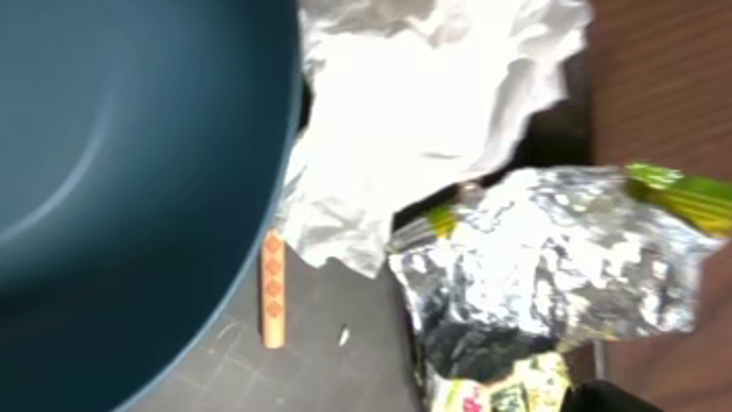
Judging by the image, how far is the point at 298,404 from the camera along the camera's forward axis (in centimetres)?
22.8

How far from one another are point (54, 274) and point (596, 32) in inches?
7.20

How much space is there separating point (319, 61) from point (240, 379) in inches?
4.28

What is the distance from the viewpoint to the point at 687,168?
0.252m

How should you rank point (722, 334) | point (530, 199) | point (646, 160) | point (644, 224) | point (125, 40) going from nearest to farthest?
point (125, 40) < point (644, 224) < point (530, 199) < point (646, 160) < point (722, 334)

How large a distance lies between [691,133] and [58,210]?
20.9 cm

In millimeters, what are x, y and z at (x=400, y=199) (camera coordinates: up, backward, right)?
(2, -204, 9)

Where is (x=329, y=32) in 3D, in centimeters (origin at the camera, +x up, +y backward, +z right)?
(4.4, -17.0, -1.0)

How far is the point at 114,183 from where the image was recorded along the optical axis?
18.0 cm

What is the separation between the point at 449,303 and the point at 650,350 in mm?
97

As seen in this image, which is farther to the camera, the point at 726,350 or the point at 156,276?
the point at 726,350

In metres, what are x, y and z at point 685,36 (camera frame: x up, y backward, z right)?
(0.055, -0.235, 0.102)

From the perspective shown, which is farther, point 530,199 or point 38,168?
point 530,199

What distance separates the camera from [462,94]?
0.189 m

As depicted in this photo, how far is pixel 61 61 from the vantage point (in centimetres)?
16.9

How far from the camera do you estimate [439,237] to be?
0.211 metres

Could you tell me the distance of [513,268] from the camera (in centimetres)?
22.1

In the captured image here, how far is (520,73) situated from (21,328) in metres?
0.156

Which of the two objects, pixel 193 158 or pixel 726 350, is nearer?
pixel 193 158

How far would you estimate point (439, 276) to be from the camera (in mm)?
215

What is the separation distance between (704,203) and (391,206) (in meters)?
0.079

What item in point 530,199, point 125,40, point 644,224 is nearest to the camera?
point 125,40

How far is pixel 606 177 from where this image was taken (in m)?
0.200
